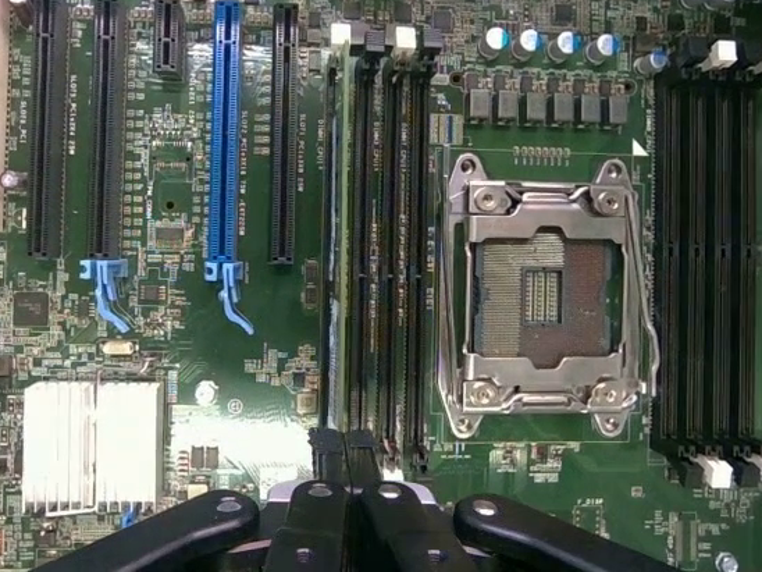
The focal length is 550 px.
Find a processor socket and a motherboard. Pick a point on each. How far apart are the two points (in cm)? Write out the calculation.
Processor socket: pixel (541, 292), depth ≈ 19.9 cm
Motherboard: pixel (241, 178), depth ≈ 19.6 cm
Offset across the image ≈ 11.7 cm
Depth offset = 19.9 − 19.6 = 0.3 cm
Total distance = √(offset across the image² + depth offset²) = √(11.7² + 0.3²) = 11.7 cm
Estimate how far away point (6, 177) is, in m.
0.18
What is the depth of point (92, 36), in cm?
19.4
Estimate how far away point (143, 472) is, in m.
0.18
